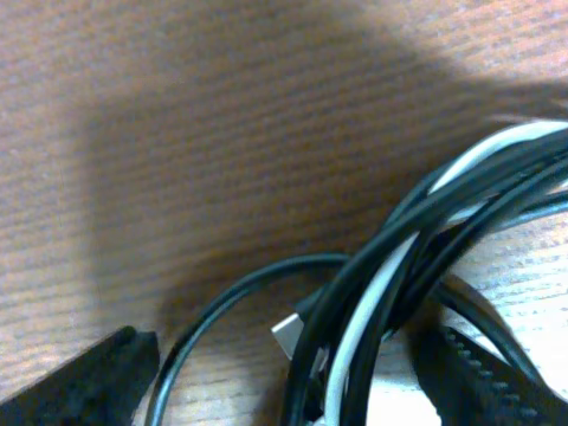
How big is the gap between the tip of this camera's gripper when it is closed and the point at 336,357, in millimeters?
17

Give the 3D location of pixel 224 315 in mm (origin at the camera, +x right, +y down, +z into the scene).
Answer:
(-16, 27, 101)

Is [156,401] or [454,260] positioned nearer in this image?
[454,260]

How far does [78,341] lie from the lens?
0.352 feet

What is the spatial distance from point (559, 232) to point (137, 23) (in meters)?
0.11

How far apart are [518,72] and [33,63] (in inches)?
4.55

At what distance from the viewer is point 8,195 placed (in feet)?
0.34

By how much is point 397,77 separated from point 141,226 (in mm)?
73

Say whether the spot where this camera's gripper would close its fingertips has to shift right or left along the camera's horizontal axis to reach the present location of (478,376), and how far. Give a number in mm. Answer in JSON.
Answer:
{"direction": "right", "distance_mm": 38}

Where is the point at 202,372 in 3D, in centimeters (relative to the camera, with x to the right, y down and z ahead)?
(-2.2, 4.4, 10.5)

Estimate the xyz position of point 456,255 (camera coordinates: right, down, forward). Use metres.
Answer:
(0.036, 0.009, 0.079)

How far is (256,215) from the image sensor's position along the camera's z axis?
0.10 metres

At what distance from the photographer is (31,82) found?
9.7 cm

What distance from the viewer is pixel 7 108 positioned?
0.10 m

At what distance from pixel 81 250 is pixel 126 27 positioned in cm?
5.8

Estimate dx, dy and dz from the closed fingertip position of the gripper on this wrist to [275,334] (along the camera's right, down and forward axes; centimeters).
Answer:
(-0.3, -0.2, 0.5)

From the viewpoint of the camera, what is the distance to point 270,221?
3.78 inches

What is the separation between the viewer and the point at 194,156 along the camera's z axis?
9.5 cm

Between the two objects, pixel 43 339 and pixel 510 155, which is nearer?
pixel 510 155

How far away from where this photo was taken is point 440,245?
0.263 ft

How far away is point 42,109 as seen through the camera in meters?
0.10

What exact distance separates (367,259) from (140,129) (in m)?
0.06

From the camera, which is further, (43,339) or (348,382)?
(43,339)

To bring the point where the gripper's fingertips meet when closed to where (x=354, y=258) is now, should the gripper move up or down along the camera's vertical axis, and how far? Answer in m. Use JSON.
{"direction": "up", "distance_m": 0.024}

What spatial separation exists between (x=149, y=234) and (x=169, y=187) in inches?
0.54
